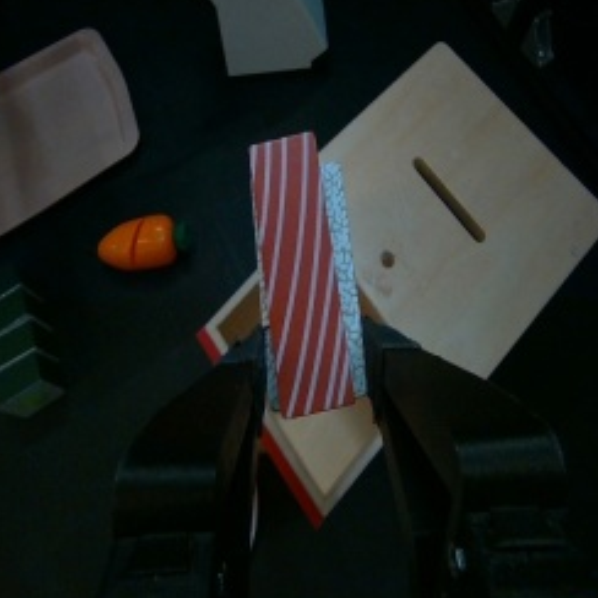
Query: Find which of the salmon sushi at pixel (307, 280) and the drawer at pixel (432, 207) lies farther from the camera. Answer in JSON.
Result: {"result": "drawer"}
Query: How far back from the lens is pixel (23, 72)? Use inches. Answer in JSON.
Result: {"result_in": 16}
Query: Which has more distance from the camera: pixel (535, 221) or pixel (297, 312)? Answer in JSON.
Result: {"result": "pixel (535, 221)"}
